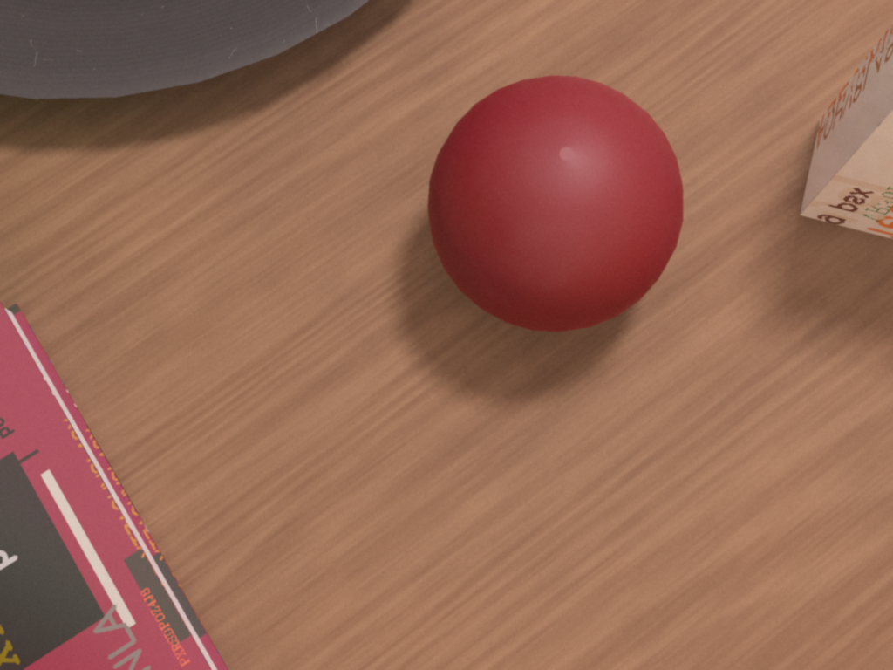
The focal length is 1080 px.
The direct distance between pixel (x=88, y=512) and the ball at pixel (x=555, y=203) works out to 12 cm.
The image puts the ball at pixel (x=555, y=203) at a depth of 21 cm.
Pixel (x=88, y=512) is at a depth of 24 cm.
